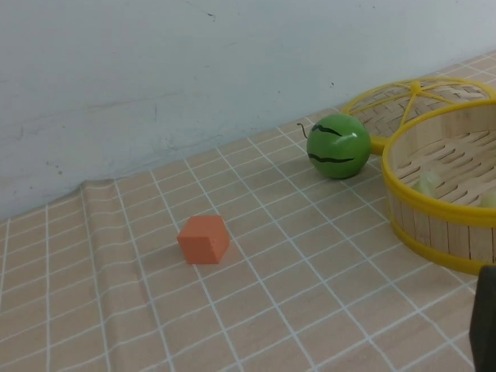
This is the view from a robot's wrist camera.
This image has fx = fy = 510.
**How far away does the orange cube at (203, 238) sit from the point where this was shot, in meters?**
about 0.496 m

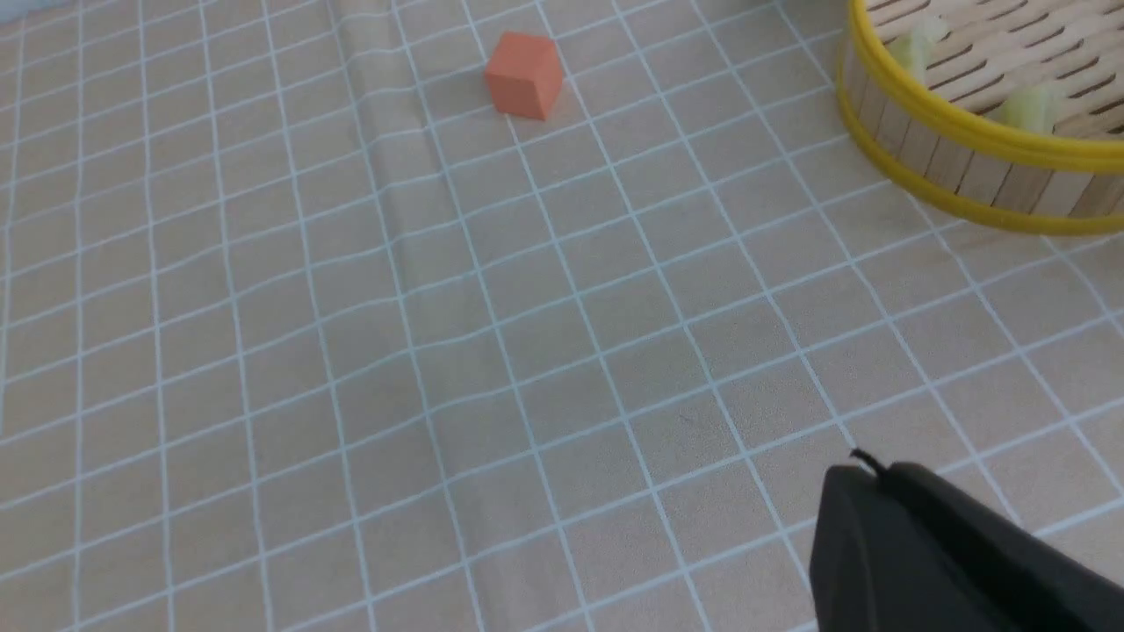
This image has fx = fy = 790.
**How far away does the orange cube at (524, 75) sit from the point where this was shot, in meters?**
about 0.481 m

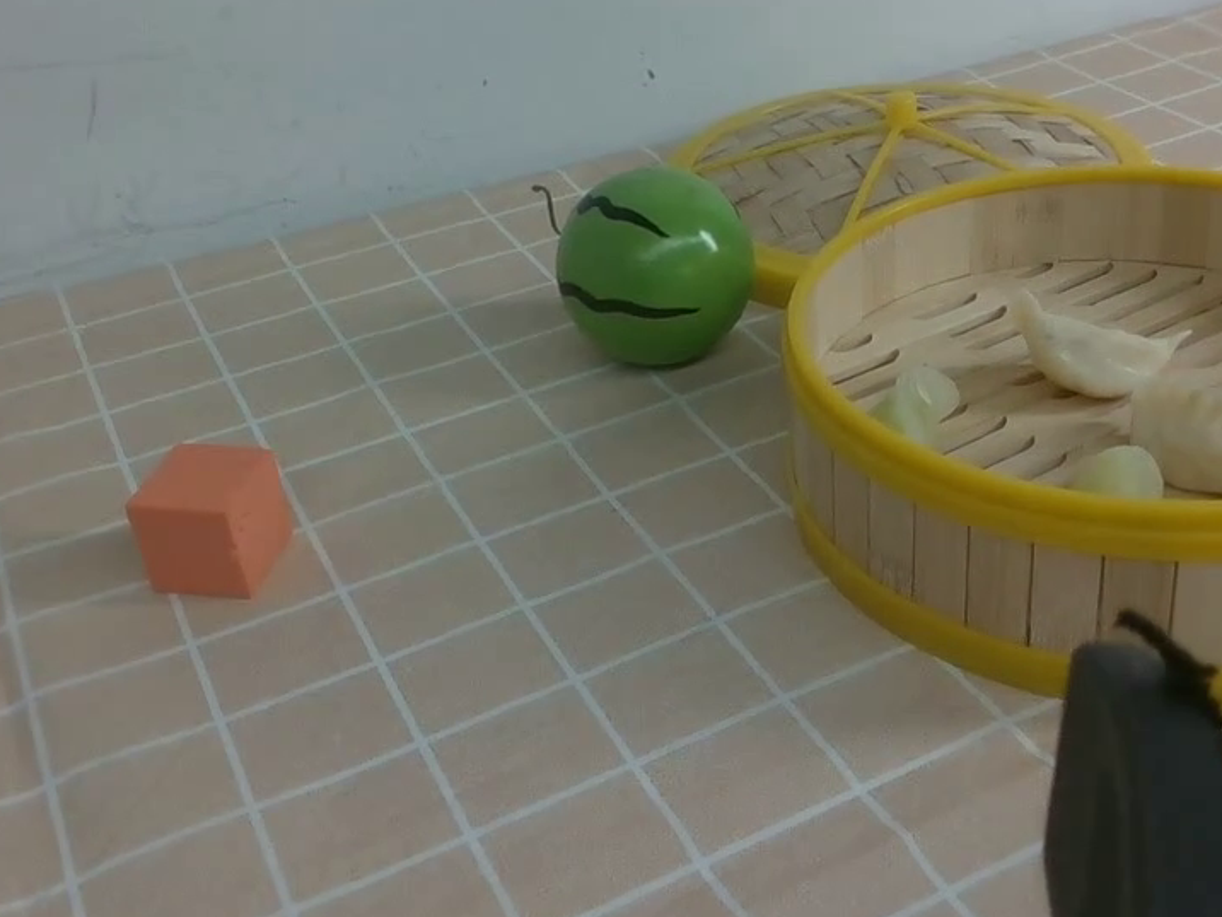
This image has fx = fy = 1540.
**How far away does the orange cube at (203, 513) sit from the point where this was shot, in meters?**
about 0.479 m

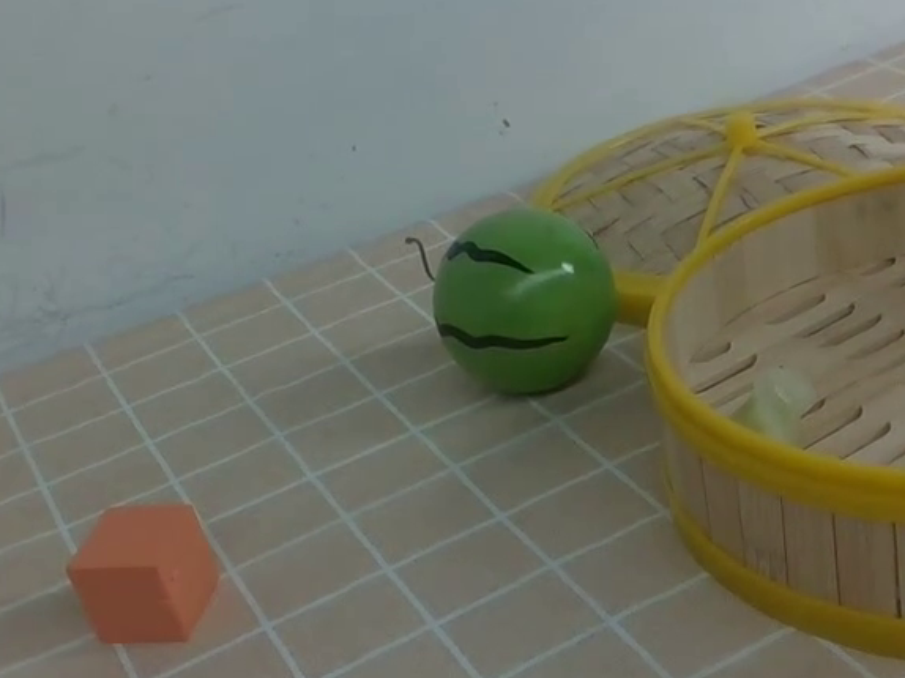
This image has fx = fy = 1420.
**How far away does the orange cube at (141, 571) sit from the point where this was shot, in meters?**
about 0.487 m

